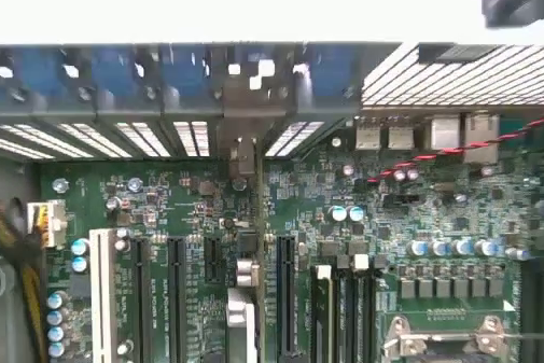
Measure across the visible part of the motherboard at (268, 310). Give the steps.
Actual size: about 27.8 cm
Edges: (46, 333), (522, 284)
Size in pixels = sqrt((522 - 46)^2 + (333 - 284)^2) = 479 px
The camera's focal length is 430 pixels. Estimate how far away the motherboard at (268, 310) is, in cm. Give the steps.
Depth = focal length * actual size / size in pixels = 430 * 27.8 / 479 = 25.0 cm
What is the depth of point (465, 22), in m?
0.091
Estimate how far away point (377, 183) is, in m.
0.229
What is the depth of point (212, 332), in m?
0.244
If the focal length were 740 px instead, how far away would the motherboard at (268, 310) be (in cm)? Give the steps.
Depth = focal length * actual size / size in pixels = 740 * 27.8 / 479 = 42.9 cm
